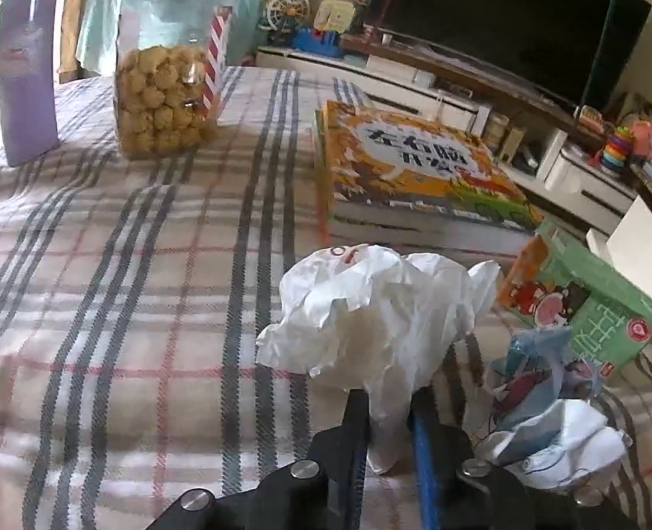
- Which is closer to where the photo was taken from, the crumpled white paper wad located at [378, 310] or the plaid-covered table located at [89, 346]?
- the crumpled white paper wad
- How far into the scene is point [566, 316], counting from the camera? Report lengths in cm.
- about 15.0 cm
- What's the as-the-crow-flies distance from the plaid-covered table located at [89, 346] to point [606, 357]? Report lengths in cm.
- about 23.7 cm
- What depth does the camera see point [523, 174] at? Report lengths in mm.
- about 1379 mm
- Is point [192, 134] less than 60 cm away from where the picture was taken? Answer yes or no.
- yes
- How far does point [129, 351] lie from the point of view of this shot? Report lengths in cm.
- about 12.4 cm
